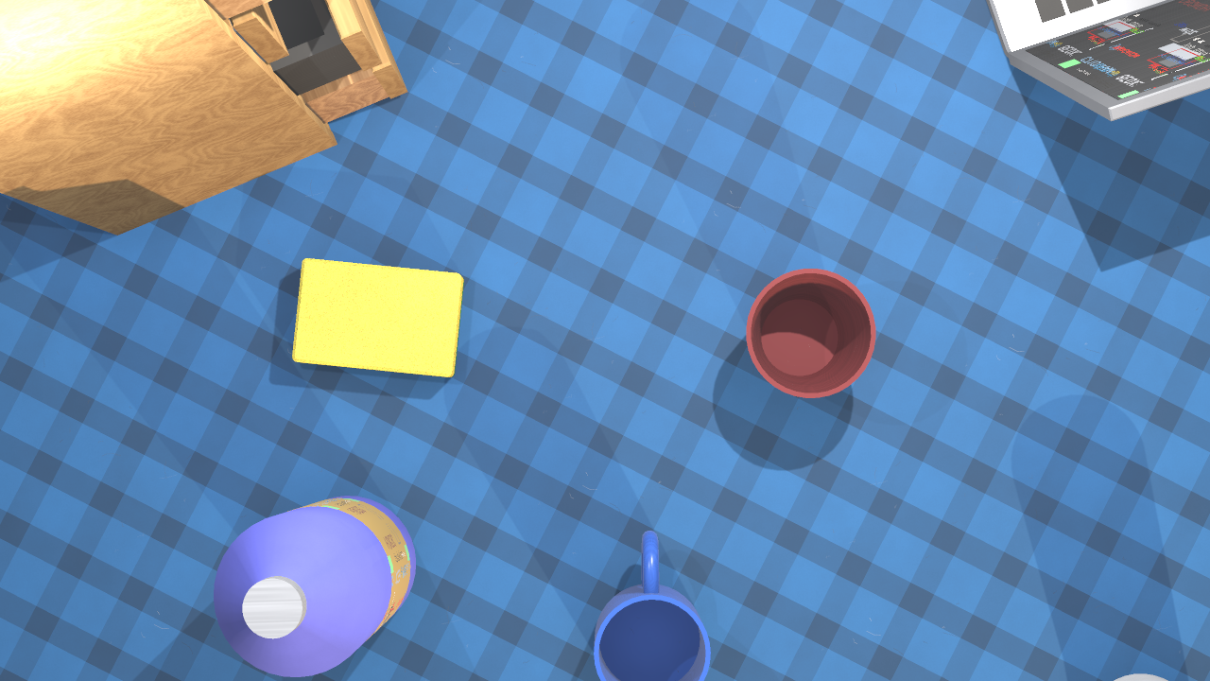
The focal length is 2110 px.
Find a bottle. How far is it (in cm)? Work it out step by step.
Position in the image: (313, 584)
Edge pixels: (257, 522), (368, 638)
Span in the image = sqrt((368 - 257)^2 + (638 - 522)^2) = 161 px
Real span ≈ 8.6 cm
Distance = focal length * real span / span in the image = 2110 * 8.6 / 161 = 112.7 cm
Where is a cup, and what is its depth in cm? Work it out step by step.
Position in the image: (810, 333)
Edge pixels: (810, 269), (810, 397)
Span in the image = 397 - 269 = 128 px
Real span ≈ 7.9 cm
Distance = focal length * real span / span in the image = 2110 * 7.9 / 128 = 130.2 cm
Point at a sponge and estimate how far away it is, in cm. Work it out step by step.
Position in the image: (378, 318)
Edge pixels: (296, 309), (458, 325)
Span in the image = sqrt((458 - 296)^2 + (325 - 309)^2) = 163 px
Real span ≈ 10.3 cm
Distance = focal length * real span / span in the image = 2110 * 10.3 / 163 = 133.3 cm
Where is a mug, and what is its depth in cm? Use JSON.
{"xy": [650, 631], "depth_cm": 135.9}
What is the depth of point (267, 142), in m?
1.268
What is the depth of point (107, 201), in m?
1.247
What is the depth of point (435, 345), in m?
1.339
